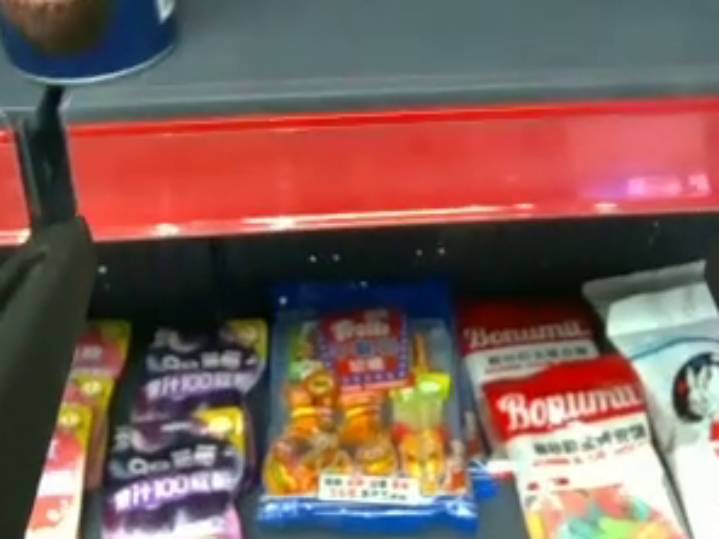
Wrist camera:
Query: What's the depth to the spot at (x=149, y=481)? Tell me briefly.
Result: It's roughly 60.3cm from the lens.
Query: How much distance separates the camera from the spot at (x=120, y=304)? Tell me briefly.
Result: It's 73.0cm away.
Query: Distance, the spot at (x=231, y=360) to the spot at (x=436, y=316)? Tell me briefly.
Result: My estimate is 18.1cm.
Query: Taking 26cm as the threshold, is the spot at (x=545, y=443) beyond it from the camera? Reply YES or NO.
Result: YES.
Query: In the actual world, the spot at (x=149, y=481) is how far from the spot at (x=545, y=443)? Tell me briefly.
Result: About 30.2cm, straight-line.
